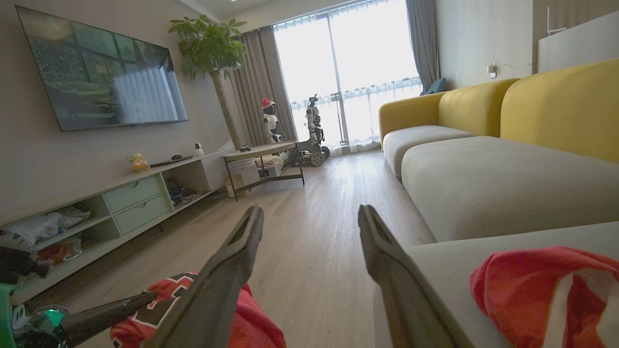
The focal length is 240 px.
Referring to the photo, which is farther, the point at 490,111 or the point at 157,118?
the point at 157,118

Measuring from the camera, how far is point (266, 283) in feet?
3.413

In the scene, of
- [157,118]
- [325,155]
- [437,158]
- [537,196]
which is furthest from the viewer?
[325,155]

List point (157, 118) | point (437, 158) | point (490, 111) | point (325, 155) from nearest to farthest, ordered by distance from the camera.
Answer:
point (437, 158), point (490, 111), point (157, 118), point (325, 155)

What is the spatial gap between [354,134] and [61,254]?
11.799ft

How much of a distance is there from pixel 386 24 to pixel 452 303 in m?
4.152

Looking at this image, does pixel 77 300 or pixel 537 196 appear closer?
pixel 537 196

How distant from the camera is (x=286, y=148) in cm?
237.3

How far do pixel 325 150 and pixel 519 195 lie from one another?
3.090 meters

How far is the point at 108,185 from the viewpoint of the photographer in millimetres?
1418

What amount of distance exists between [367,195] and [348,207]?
0.794 ft

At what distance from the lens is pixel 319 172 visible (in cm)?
295.9

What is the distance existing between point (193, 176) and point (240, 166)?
17.71 inches

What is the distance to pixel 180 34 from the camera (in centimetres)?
278.8

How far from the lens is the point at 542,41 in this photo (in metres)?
1.462

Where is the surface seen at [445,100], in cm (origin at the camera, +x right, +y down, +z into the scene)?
(137.3, -73.2, 239.9)

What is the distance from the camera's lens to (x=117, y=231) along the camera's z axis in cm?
146.1

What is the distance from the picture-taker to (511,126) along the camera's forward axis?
1.329 meters

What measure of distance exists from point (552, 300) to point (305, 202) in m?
1.793

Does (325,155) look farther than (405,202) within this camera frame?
Yes

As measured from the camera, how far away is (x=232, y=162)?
2434 millimetres

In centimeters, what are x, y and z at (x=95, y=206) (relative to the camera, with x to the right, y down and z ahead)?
(-128.3, 20.0, 142.7)

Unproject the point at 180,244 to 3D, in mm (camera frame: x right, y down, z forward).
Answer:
(-882, 494, 1650)
